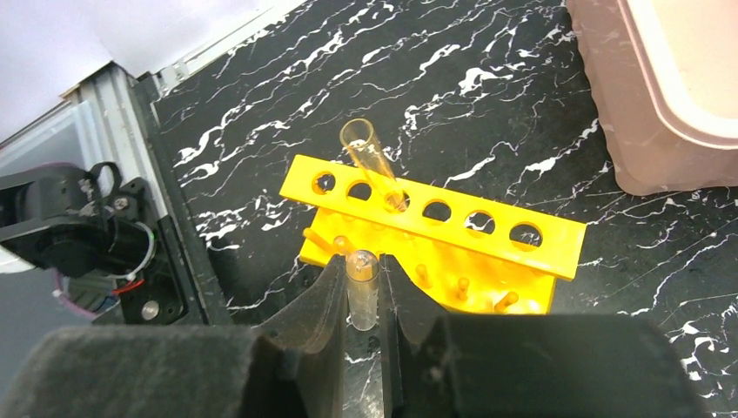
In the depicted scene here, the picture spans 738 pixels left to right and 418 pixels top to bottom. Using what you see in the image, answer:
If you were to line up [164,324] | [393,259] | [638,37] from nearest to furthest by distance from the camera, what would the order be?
[393,259] → [638,37] → [164,324]

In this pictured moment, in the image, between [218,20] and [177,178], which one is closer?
[177,178]

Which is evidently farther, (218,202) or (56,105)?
(56,105)

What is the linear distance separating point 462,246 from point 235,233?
26.4 centimetres

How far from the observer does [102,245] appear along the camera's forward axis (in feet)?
1.15

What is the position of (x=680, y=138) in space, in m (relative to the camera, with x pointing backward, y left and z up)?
(-0.215, -0.180, 0.043)

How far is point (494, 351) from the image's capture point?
0.106 ft

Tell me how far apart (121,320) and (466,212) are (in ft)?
1.29

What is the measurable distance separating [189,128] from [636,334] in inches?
21.29

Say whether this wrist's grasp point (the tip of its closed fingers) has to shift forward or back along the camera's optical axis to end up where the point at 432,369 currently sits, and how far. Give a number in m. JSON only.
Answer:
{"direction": "back", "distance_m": 0.105}

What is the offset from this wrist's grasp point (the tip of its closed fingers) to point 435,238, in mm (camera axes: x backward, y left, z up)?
(-120, -49, 1)

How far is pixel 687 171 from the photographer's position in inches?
10.28

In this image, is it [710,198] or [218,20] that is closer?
[710,198]

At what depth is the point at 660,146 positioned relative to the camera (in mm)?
245

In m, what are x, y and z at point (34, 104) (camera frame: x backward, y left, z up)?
(-0.557, 0.500, 0.162)

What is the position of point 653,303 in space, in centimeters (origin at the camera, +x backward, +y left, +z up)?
(-30.3, -23.0, -7.3)

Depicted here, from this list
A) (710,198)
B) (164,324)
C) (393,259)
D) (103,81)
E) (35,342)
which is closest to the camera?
(393,259)

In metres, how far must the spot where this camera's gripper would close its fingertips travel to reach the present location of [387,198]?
0.14

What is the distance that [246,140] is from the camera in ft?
1.51

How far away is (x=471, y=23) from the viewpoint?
0.44 m

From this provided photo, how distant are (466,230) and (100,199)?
33.3cm

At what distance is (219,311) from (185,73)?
365 millimetres

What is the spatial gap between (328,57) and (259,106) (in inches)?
4.18

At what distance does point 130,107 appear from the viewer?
1.766ft

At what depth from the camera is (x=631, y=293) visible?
309 millimetres

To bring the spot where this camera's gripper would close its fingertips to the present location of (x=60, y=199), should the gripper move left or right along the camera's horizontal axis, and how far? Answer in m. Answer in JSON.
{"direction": "left", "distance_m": 0.264}

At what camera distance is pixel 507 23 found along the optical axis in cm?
42.9
